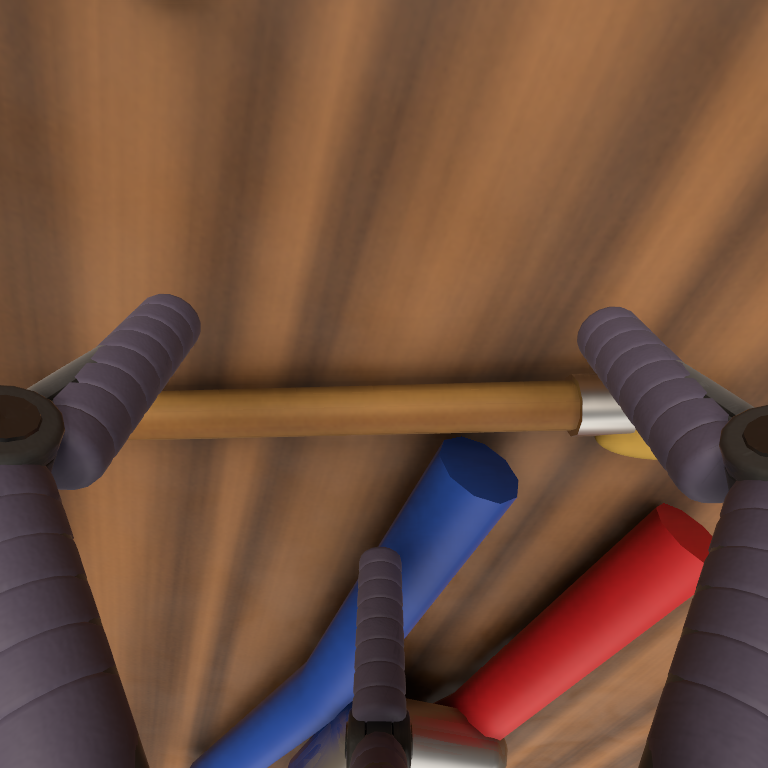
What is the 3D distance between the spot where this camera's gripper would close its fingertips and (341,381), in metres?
0.035

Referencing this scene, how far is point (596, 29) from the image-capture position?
107mm

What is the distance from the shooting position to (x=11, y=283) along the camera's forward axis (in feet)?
0.462

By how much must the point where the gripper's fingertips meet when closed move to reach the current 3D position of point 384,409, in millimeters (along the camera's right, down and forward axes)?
(0, -2, 18)

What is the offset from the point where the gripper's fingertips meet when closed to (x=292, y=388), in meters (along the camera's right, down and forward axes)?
(-0.030, -0.008, 0.025)

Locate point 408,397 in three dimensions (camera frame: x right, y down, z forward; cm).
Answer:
(0.8, 0.4, 14.9)

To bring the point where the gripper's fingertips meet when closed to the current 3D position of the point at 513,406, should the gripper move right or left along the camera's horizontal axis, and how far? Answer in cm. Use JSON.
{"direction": "right", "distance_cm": 3.9}

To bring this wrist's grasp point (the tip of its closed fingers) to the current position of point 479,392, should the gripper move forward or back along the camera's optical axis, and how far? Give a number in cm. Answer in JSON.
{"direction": "forward", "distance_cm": 1.9}

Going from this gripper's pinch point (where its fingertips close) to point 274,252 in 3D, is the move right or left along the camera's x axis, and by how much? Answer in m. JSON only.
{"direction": "left", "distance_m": 0.031}

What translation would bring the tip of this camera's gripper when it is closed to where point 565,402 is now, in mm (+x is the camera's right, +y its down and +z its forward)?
(54, -4, 17)

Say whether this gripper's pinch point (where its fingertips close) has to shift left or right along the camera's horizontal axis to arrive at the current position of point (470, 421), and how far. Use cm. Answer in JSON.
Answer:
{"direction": "right", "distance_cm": 2.6}

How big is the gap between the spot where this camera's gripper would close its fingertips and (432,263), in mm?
46

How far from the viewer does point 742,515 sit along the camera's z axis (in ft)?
0.207

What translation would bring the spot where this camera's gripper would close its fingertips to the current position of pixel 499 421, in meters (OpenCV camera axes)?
(0.035, 0.002, 0.018)

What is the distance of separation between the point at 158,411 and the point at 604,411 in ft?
0.444

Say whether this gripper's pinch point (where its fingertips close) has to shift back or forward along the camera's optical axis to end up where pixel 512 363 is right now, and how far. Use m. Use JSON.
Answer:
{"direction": "forward", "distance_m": 0.026}

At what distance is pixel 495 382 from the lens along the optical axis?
0.154 m

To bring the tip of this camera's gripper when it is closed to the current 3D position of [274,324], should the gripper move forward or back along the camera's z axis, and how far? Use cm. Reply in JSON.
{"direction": "forward", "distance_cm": 1.8}
